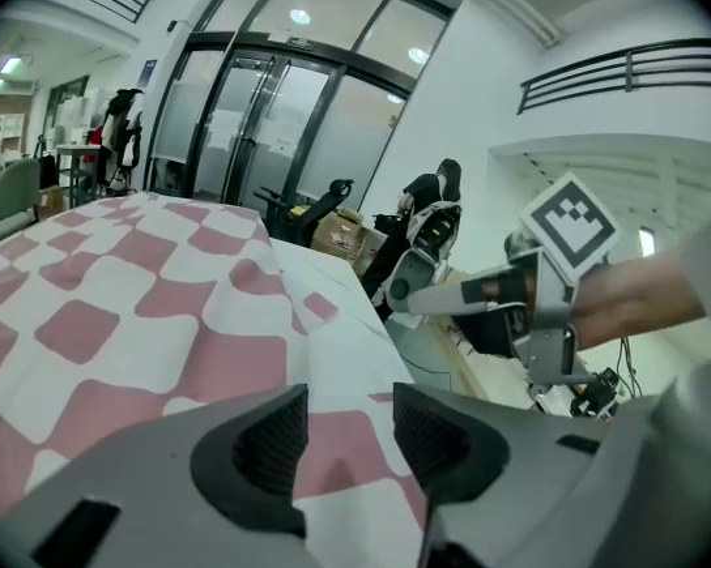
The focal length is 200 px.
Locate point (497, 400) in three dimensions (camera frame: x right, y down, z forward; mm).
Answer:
(1760, 1435, 1919)

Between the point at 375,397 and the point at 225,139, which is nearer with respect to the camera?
the point at 375,397

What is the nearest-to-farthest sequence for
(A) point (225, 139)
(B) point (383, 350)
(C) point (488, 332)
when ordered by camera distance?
(C) point (488, 332) < (B) point (383, 350) < (A) point (225, 139)

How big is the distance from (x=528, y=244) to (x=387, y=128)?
2950 mm

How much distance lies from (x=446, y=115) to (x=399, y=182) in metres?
1.077

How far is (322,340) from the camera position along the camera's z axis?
24.4 cm

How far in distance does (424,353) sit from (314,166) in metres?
2.645

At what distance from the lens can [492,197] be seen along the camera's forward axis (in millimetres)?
2312

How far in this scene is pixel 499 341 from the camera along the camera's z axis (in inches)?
6.60

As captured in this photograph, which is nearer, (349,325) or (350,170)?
(349,325)

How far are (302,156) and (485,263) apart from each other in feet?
10.026

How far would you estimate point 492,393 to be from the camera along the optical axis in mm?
2002

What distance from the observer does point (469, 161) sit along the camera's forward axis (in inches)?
83.31

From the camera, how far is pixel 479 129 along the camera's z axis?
6.321 feet

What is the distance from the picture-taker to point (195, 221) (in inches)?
11.04

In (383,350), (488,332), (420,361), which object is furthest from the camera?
(420,361)

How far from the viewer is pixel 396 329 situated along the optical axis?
1.932 meters

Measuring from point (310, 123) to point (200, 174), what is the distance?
1.771m

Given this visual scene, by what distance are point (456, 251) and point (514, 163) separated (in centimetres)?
155.4

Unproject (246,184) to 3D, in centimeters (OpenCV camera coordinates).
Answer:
(-155.4, -142.9, 244.6)

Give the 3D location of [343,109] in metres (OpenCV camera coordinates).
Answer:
(-0.158, -2.302, 2.097)

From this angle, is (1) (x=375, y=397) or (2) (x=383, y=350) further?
(2) (x=383, y=350)

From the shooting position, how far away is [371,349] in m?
0.268
